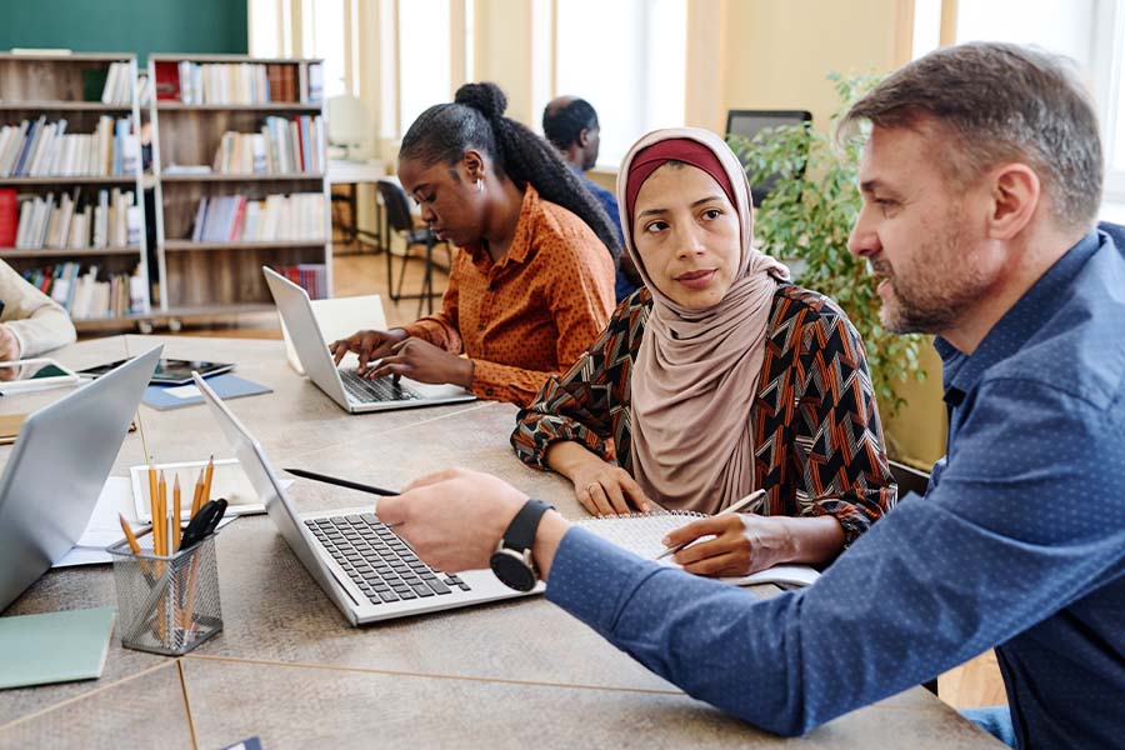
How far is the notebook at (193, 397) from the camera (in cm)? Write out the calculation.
Edge pixels: (143, 403), (263, 385)
Actual span ≈ 25.2 cm
Apparent span = √((263 - 143)² + (403 - 385)²) = 121 px
Focal length ≈ 1150 px
Distance from the camera = focal length · actual span / apparent span = 1150 · 25.2 / 121 = 239.5 cm
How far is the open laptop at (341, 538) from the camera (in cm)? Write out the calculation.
Edge pixels: (194, 376), (519, 597)
Actual span ≈ 44.6 cm
Apparent span = √((519 - 194)² + (597 - 376)²) = 393 px
Distance from the camera = focal length · actual span / apparent span = 1150 · 44.6 / 393 = 130.5 cm
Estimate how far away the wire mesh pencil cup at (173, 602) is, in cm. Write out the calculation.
Edge pixels: (214, 534), (124, 647)
Actual span ≈ 14.6 cm
Apparent span = √((214 - 124)² + (647 - 534)²) = 144 px
Distance from the camera = focal length · actual span / apparent span = 1150 · 14.6 / 144 = 116.6 cm
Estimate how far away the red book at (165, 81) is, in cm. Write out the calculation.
Edge pixels: (167, 60), (167, 101)
Actual span ≈ 23.1 cm
Apparent span = 101 - 60 = 41 px
Distance from the camera = focal length · actual span / apparent span = 1150 · 23.1 / 41 = 647.9 cm
